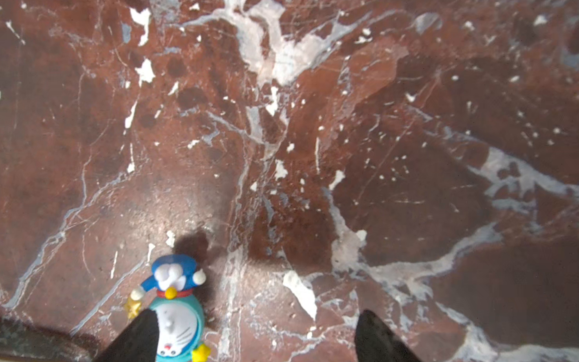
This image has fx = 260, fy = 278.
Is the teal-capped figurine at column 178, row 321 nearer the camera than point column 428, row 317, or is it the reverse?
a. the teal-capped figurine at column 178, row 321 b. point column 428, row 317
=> a
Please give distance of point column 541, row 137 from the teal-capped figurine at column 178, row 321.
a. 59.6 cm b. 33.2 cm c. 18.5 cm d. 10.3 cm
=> c
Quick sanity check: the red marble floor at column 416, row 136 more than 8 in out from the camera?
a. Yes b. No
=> b
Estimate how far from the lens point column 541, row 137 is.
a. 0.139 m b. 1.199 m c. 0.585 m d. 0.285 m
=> a
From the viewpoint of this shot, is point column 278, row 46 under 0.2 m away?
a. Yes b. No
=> a
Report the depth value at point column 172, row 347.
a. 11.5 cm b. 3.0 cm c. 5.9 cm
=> a
